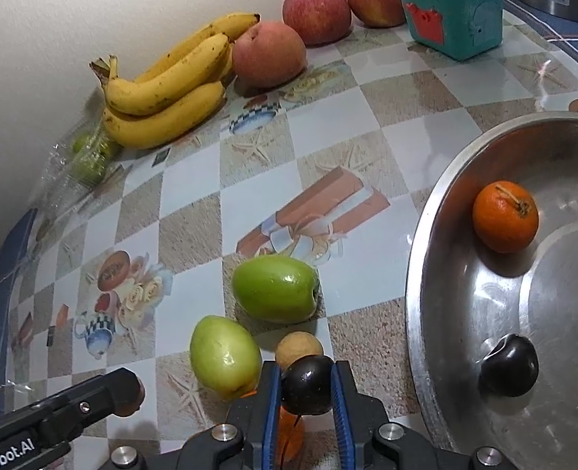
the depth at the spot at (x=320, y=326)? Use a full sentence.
From the viewpoint of this photo, the spot at (x=320, y=326) is 17 centimeters away.

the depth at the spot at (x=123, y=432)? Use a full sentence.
From the viewpoint of this photo, the spot at (x=123, y=432) is 19 centimeters away.

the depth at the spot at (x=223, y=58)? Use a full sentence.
From the viewpoint of this photo, the spot at (x=223, y=58) is 31 centimeters away.

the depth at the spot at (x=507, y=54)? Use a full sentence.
From the viewpoint of this photo, the spot at (x=507, y=54) is 22 centimeters away.

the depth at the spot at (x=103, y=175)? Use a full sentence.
From the viewpoint of this photo, the spot at (x=103, y=175) is 39 centimeters away.

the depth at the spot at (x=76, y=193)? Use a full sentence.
From the viewpoint of this photo, the spot at (x=76, y=193) is 42 centimeters away.

